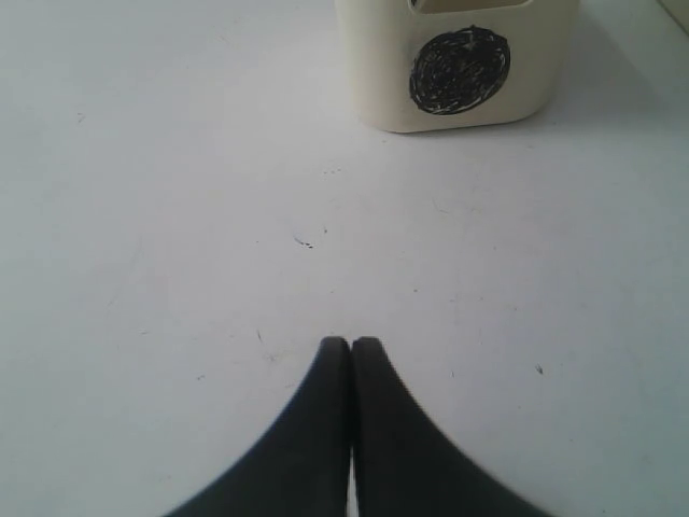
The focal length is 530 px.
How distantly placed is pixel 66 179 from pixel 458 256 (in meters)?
0.284

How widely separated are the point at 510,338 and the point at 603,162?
0.551 ft

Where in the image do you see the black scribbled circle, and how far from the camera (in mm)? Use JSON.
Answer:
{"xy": [460, 71], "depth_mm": 352}

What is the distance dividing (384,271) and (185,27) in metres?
0.422

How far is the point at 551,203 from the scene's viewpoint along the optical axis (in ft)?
1.095

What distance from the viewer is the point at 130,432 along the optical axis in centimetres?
24.0

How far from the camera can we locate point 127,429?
0.242 m

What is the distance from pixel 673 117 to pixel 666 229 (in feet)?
0.428

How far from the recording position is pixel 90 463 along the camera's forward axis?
0.231 meters

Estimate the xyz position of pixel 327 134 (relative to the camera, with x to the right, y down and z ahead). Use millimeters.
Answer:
(-12, -78, 409)

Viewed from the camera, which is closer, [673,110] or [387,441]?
[387,441]

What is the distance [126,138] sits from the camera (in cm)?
42.3

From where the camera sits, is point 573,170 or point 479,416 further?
point 573,170

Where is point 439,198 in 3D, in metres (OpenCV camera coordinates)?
(0.063, -0.023, 0.344)

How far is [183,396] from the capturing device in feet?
0.825

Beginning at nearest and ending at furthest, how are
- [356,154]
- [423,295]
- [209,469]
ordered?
[209,469], [423,295], [356,154]

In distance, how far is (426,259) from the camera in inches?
12.02

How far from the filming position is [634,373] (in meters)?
0.245

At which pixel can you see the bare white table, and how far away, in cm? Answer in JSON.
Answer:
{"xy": [162, 215], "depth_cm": 35.0}
